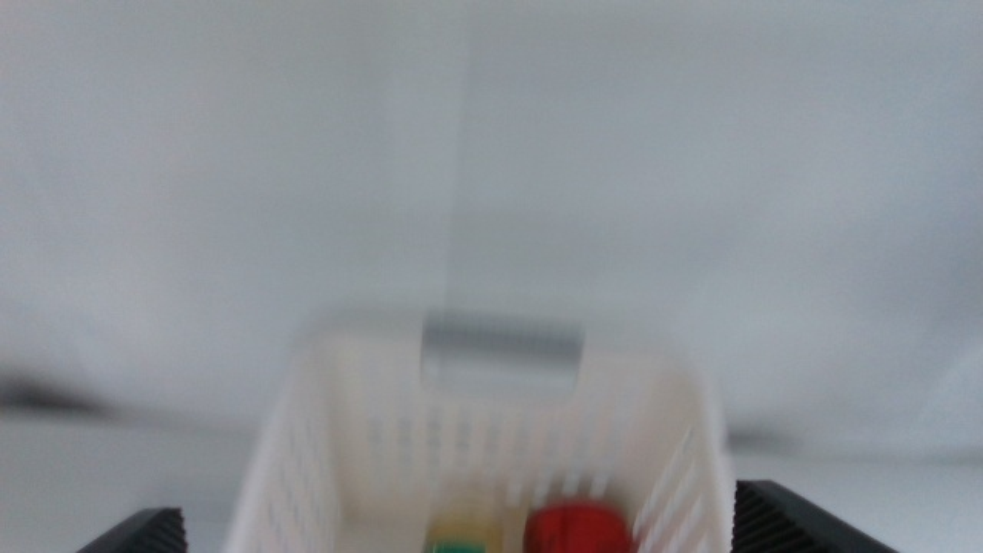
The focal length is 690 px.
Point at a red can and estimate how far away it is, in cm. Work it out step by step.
Position in the image: (582, 529)
Opposite edges: (526, 525), (627, 525)
Size in the image = 627 - 526 = 101 px
Real size ≈ 5.7 cm
Distance = focal length × real size / size in the image = 690 × 5.7 / 101 = 38.9 cm
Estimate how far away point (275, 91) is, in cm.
24.9
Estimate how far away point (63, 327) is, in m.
0.388
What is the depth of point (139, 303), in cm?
36.2
